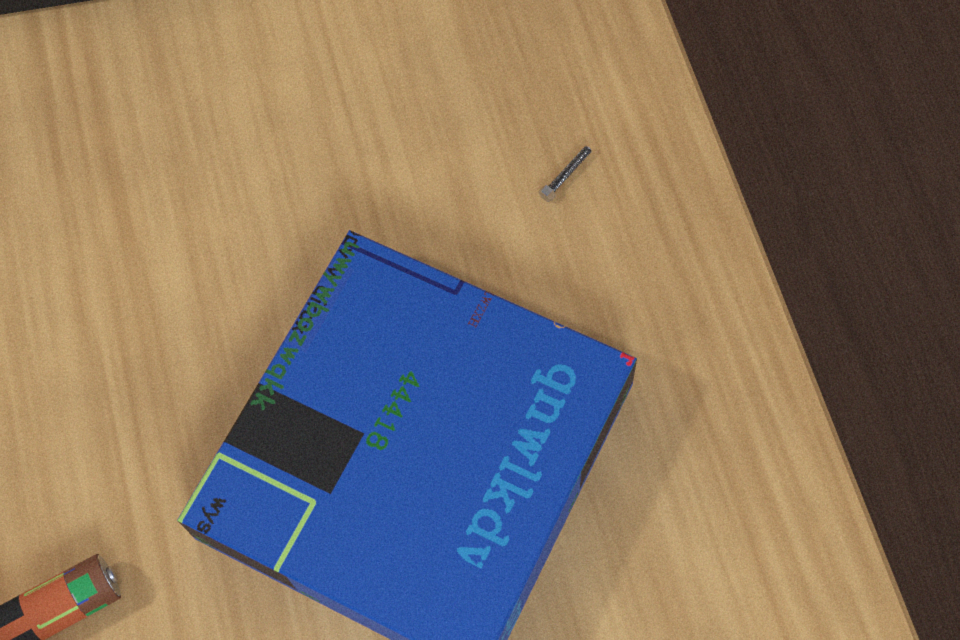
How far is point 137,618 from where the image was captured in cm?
39.5

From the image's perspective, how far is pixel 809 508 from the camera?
39.9 cm

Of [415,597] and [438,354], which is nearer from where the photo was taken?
[415,597]

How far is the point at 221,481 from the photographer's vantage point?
384 mm

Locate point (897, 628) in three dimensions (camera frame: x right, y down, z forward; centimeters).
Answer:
(11.5, 8.5, 38.5)

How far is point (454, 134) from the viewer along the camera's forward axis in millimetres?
450

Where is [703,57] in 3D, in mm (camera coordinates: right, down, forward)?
(198, -232, 1240)

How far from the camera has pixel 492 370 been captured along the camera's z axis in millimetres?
394

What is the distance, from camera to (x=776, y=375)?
0.41 meters

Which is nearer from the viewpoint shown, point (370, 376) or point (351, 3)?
point (370, 376)

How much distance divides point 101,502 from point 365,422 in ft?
0.28

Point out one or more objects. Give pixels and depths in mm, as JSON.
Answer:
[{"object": "battery", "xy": [60, 601], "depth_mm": 384}]

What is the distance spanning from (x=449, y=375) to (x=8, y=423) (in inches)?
5.34

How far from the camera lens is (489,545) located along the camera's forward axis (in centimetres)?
37.4

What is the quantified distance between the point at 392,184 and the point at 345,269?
4.8cm

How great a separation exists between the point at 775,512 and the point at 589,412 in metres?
0.06

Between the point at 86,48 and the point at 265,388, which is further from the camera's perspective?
the point at 86,48

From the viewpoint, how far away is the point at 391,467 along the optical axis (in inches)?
15.12
